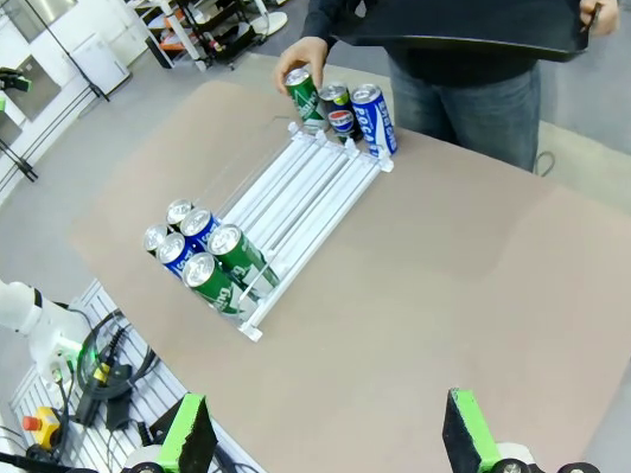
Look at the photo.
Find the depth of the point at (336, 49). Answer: 2691 mm.
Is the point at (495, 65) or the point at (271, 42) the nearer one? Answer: The point at (495, 65) is closest.
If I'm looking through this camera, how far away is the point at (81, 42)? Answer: Depth: 3571 mm.
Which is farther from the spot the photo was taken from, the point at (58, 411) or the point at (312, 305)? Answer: The point at (58, 411) is the farther one.
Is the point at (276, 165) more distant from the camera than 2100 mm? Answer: No.
